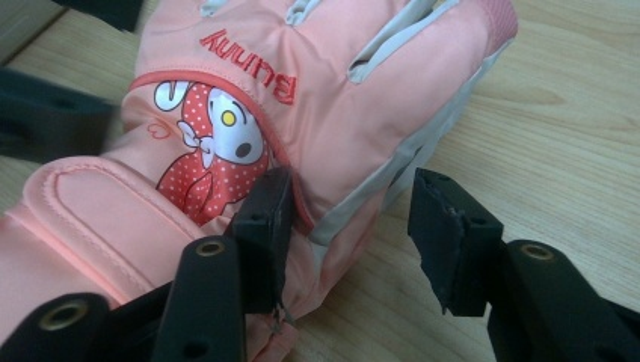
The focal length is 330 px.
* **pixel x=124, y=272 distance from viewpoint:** 6.5 cm
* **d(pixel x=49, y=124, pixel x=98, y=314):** 5.6 cm
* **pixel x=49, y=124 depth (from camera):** 8.0 cm
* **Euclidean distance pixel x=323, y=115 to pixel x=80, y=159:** 5.8 cm
